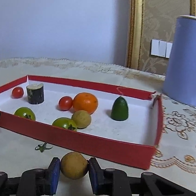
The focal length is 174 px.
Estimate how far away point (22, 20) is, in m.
1.01
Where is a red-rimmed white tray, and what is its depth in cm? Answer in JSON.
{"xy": [80, 139], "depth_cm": 20.1}
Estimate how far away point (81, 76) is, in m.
0.53
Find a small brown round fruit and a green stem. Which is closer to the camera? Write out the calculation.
Small brown round fruit: pixel (74, 165), depth ≈ 13.1 cm
Green stem: pixel (43, 146), depth ≈ 22.5 cm
Compare the depths: 13.1 < 22.5
Closer: small brown round fruit
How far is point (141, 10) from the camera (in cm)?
73.1
